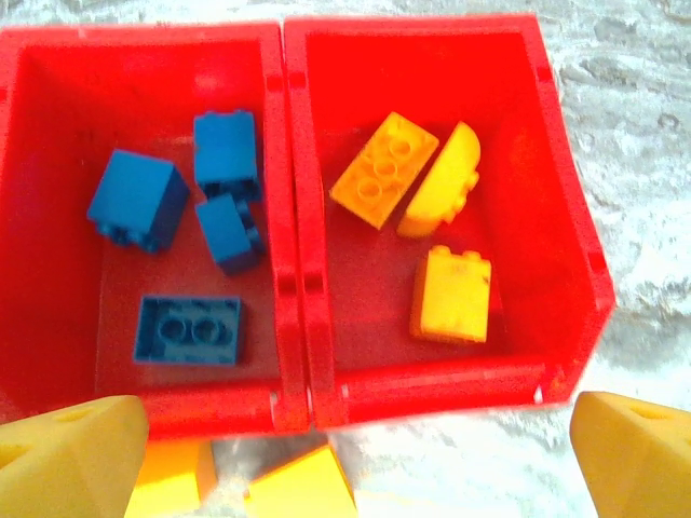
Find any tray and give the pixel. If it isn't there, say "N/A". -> column 294, row 324
